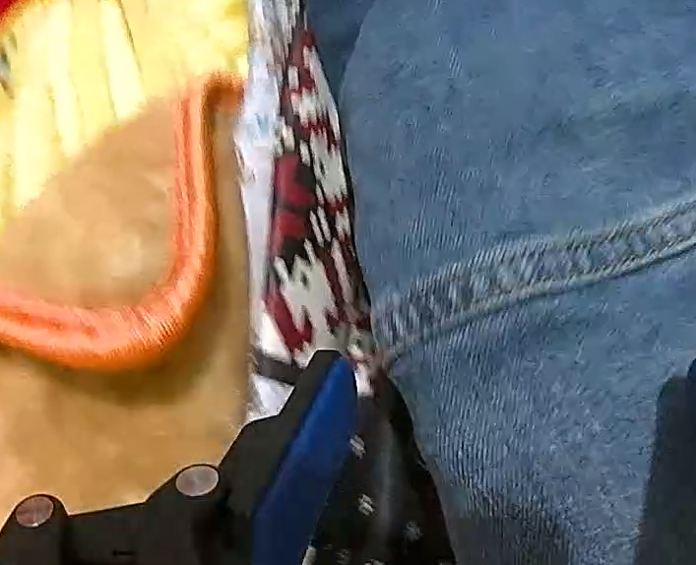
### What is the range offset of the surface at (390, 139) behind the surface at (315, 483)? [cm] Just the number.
7.0

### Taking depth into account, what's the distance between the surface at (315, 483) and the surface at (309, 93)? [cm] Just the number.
14.7

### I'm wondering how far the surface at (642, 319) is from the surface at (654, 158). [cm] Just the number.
4.5

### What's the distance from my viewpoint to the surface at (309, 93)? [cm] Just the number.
20.5

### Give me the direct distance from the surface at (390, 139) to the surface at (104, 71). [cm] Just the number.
11.8

